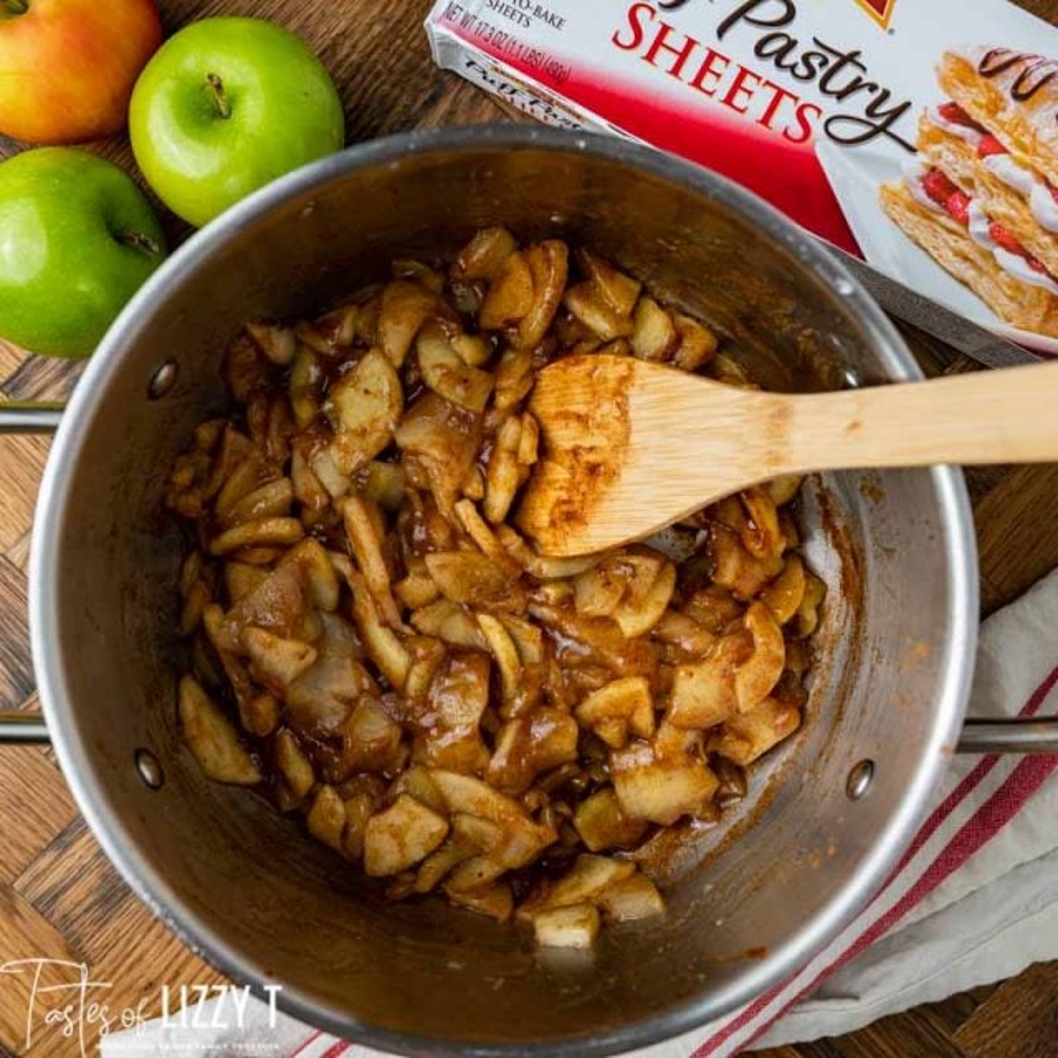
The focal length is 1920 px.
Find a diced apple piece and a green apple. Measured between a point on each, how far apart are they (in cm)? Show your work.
Diced apple piece: at (371, 554), depth: about 64.8 cm
Green apple: at (230, 113), depth: about 65.7 cm
Gap in the image plane: about 15.8 cm
Depth gap = 65.7 - 64.8 = 0.9 cm
Straight-line distance = sqrt(gap in the image plane^2 + depth gap^2) = sqrt(15.8^2 + 0.9^2) = 15.8 cm
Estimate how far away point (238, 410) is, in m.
0.673
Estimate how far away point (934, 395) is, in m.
0.569
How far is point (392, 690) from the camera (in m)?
0.658
